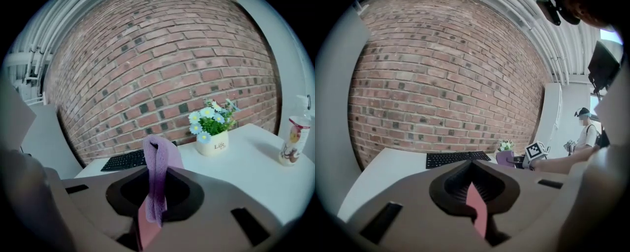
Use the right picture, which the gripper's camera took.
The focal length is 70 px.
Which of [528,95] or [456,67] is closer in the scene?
[456,67]

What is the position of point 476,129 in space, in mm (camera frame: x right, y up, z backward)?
(39, -32, -573)

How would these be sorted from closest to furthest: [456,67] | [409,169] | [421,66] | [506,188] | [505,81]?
[506,188] < [409,169] < [421,66] < [456,67] < [505,81]

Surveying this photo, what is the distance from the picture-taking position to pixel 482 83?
0.49 metres

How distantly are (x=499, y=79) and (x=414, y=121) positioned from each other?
0.70 metres

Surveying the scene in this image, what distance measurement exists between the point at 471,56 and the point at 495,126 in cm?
58.9

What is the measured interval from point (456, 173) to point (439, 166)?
0.36m

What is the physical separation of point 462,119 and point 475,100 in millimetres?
160

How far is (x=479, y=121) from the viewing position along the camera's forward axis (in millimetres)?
567

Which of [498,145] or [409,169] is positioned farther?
[498,145]

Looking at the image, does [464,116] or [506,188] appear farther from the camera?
[464,116]

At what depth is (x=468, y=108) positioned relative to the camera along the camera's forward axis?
1.645ft

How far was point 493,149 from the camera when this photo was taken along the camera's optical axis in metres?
0.72

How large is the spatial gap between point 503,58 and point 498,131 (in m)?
0.69

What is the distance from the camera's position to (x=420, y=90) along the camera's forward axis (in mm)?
351

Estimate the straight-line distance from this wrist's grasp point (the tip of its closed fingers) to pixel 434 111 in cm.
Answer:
40.8

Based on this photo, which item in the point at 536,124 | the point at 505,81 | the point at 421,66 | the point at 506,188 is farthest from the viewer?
the point at 536,124

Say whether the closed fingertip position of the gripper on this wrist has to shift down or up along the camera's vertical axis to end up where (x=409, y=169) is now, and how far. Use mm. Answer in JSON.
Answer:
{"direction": "down", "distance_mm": 169}

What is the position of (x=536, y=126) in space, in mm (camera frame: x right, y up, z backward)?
(1193, -21, -1108)

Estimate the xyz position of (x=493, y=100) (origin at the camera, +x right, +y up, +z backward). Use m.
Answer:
(0.176, 0.198, -0.571)

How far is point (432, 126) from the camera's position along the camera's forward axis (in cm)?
43.4

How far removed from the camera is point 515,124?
0.77 m

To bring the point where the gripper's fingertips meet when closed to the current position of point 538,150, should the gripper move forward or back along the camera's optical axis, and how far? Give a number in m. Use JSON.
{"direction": "forward", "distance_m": 0.118}

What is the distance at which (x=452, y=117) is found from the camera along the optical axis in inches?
18.60

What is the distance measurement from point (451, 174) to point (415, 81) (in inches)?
19.50

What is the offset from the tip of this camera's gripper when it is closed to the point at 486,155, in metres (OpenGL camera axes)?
(0.108, -0.194, -0.457)

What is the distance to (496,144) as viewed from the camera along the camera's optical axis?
0.72 m
